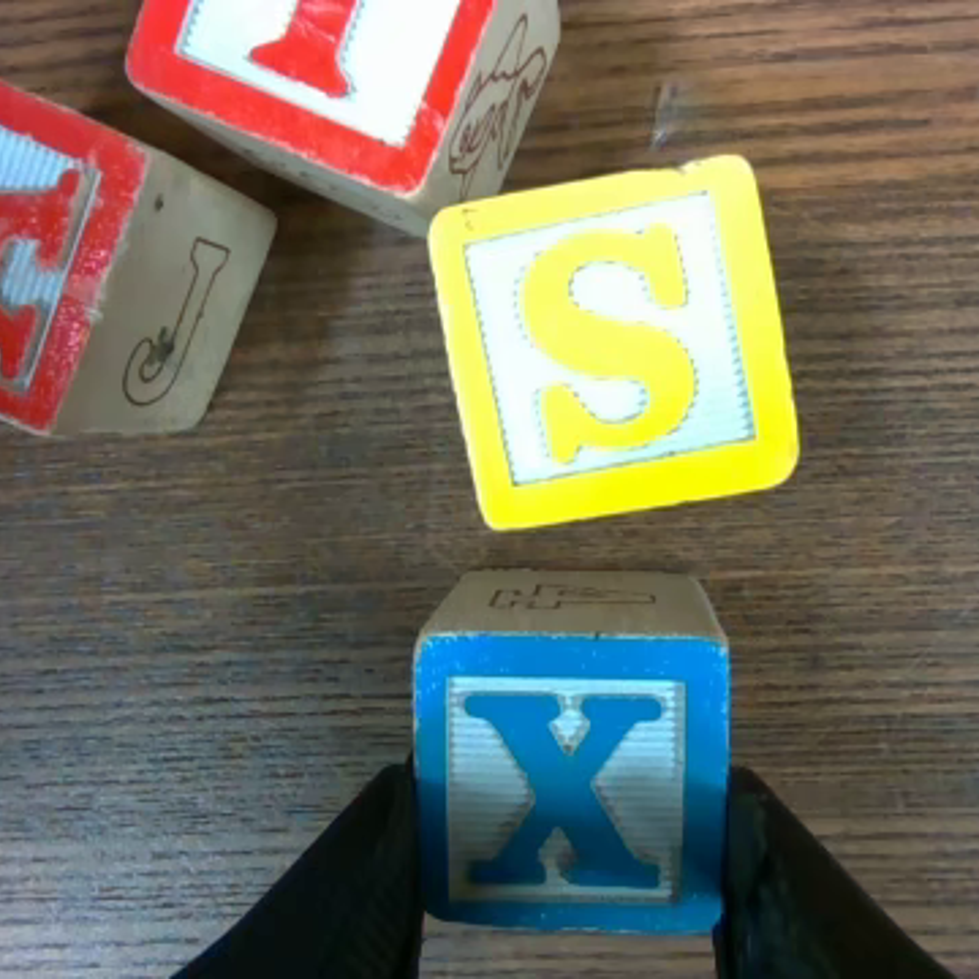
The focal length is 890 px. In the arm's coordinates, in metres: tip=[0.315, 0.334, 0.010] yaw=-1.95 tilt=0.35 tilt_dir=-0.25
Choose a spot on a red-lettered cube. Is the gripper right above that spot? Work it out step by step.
Red-lettered cube: pixel (365, 93)
Where the gripper would land: (568, 811)
Error right in the picture ≈ -0.017 m
Error up in the picture ≈ 0.071 m
Picture right, in the arm's axes = (cos(yaw), sin(yaw)) = (cos(-1.95), sin(-1.95)) = (-0.370, -0.929)
Picture up, in the arm's axes = (-sin(yaw), cos(yaw)) = (0.929, -0.370)
Move = error right × picture right + error up × picture up = -0.017 × (-0.370, -0.929) + 0.071 × (0.929, -0.370) = (0.072, -0.010) m
New position = tip + move = (0.315, 0.334) + (0.072, -0.010) = (0.387, 0.324) m
Length of the move = √(0.072² + (-0.010)²) = 0.073 m
Lined up (within 0.02 m)? 0.073 ≥ 0.02, so no
